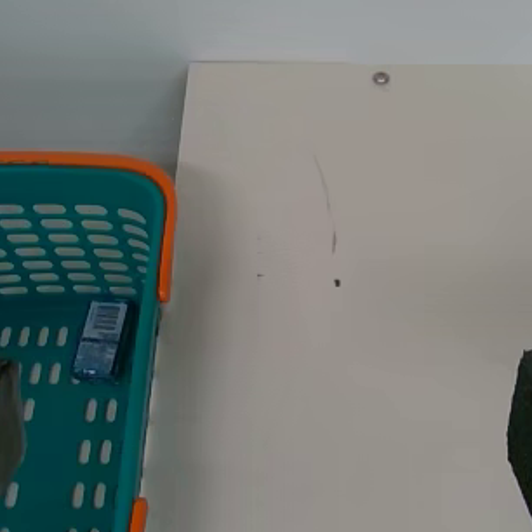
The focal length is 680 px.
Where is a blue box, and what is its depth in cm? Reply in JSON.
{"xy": [101, 341], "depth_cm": 60.5}
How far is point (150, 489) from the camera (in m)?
0.43
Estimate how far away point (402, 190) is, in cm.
54.0
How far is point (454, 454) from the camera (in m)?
0.45
